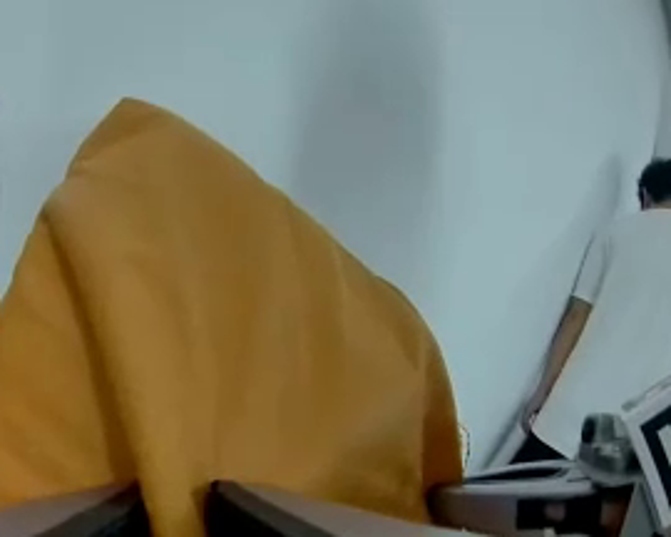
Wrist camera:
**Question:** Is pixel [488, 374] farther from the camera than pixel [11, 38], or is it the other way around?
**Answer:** pixel [488, 374]

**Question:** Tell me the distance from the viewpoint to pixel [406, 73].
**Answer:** 46.5 cm

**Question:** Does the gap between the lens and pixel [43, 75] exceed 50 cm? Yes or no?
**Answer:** no

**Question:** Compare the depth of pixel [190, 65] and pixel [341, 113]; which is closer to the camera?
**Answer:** pixel [190, 65]

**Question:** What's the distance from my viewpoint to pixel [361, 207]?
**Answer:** 46.1 cm

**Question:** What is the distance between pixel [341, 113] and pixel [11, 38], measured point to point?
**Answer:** 32.3 cm

